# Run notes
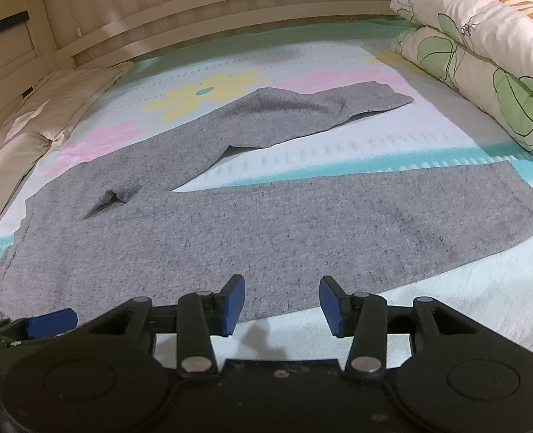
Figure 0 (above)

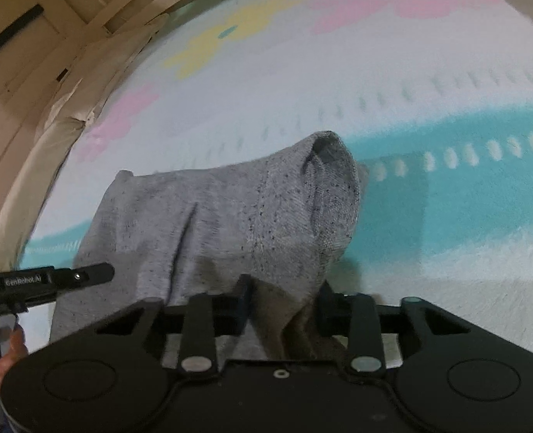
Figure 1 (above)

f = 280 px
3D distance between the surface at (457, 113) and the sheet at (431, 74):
2 in
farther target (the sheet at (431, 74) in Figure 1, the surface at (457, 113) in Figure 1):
the sheet at (431, 74) in Figure 1
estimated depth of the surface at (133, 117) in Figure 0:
27 in
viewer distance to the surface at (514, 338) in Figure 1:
4 in
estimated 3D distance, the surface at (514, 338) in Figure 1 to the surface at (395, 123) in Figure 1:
7 in
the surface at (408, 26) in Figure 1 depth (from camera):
10 in
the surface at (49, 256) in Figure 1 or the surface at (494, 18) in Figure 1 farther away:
the surface at (49, 256) in Figure 1
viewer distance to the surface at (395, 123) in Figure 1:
8 in
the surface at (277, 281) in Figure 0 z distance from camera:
11 in
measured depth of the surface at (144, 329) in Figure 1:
3 in
